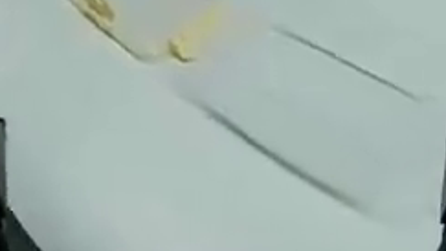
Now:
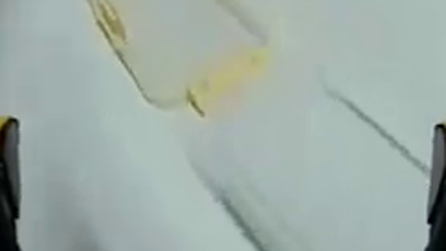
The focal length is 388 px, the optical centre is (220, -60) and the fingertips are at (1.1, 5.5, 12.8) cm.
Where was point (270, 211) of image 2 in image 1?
[260, 122]
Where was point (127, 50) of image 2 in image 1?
[114, 26]
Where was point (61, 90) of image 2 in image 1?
[66, 67]
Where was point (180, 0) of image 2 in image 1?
out of view
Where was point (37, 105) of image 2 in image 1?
[48, 82]
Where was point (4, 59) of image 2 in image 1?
[4, 57]
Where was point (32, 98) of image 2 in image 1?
[41, 78]
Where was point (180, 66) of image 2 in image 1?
[159, 30]
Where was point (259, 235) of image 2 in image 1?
[253, 136]
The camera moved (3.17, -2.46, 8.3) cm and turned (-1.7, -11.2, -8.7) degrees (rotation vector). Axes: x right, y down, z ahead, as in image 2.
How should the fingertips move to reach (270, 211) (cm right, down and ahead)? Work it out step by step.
Match in image 1: (260, 122)
Lens distortion: too large to triangulate
Depth ≈ 17.9 cm
Right of the camera ≈ 2.8 cm
Down from the camera ≈ 15.4 cm
From the fingertips = (right, down, depth) - fingertips = (2.8, 15.4, 17.9) - (1.1, 5.5, 12.8) = (1.7, 9.9, 5.1) cm
Between the fingers? no
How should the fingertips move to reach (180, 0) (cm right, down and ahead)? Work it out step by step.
Match in image 1: out of view, so can't triangulate
Depth ≈ 34.3 cm
Right of the camera = (x - centre x) * depth / focal length = (180 - 220) * 34.3 / 388 = -3.5 cm
Down from the camera = (y - centre y) * depth / focal length = (0 - (-60)) * 34.3 / 388 = 5.3 cm
From the fingertips = (right, down, depth) - fingertips = (-3.5, 5.3, 34.3) - (1.1, 5.5, 12.8) = (-4.6, -0.2, 21.5) cm
Between the fingers? no
